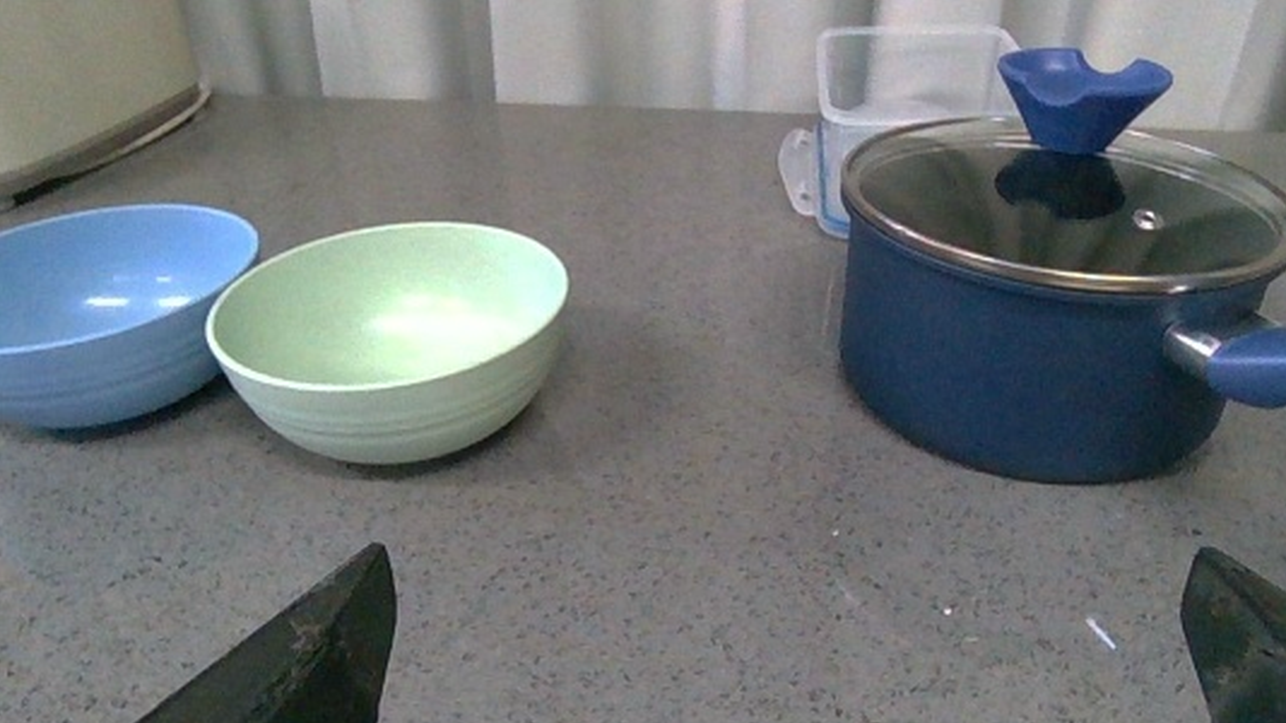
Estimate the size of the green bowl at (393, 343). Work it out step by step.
Real span ~ 12.7 cm
Opposite edges: (208, 342), (559, 342)
Apparent span = 559 - 208 = 351 px
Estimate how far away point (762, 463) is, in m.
0.375
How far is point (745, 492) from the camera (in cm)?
35.9
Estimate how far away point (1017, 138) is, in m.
0.417
